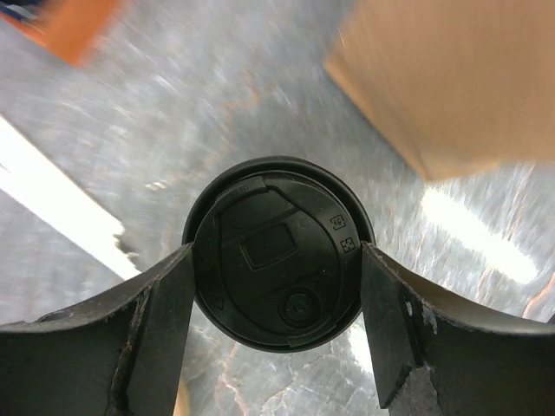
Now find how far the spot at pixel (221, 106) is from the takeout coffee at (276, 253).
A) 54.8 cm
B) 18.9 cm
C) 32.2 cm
B
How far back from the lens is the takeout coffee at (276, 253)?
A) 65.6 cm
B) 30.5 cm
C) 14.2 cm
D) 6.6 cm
C
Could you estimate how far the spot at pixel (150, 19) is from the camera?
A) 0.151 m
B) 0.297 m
B
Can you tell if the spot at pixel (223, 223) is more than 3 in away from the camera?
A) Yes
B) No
A
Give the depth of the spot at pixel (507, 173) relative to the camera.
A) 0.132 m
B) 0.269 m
B
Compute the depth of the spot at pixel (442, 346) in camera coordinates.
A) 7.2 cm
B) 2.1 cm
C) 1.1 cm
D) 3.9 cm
A
